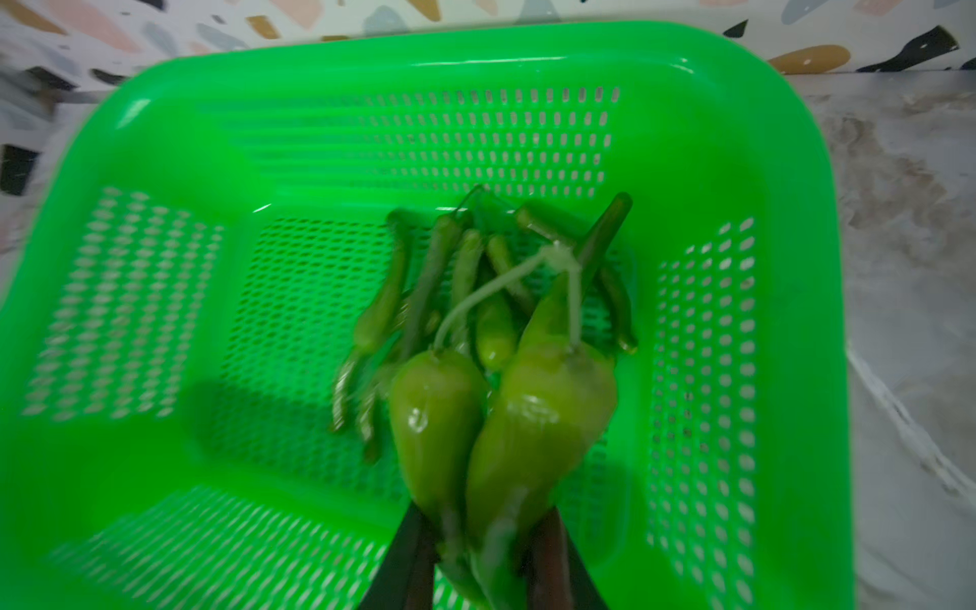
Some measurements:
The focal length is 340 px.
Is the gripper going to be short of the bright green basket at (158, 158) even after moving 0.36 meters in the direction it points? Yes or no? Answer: no
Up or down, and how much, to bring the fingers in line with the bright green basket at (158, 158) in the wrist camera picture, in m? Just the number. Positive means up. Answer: 0.068
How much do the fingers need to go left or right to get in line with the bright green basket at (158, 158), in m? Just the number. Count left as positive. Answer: 0.208
